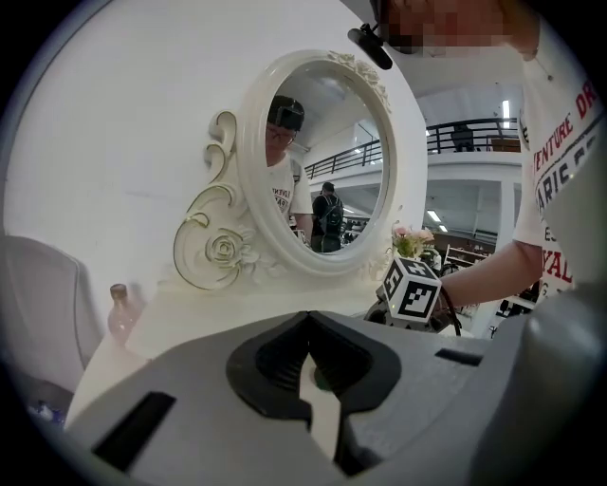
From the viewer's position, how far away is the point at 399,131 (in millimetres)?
429

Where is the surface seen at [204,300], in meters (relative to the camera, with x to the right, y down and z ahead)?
(-0.176, 0.102, 0.214)

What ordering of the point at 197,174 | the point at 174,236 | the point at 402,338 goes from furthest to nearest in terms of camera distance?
the point at 197,174
the point at 174,236
the point at 402,338

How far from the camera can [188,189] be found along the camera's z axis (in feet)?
0.692

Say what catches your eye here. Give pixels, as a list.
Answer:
- small pink bottle [119, 309]
- oval mirror [322, 166]

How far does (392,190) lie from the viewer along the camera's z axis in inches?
17.96

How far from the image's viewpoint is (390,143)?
42.3cm

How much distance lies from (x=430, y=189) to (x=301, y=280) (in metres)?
3.608

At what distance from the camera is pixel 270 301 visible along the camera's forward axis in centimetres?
27.6

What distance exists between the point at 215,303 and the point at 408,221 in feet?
2.462

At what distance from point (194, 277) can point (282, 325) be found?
216mm

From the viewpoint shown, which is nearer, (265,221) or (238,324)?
(238,324)

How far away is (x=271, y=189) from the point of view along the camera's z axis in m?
0.243

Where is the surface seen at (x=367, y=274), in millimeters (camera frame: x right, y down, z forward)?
(221, 112, 470)

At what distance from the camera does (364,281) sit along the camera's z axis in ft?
1.534

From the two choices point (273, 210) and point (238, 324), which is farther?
point (273, 210)

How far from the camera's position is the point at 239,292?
0.260 metres

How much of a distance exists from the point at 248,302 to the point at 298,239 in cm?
15.8
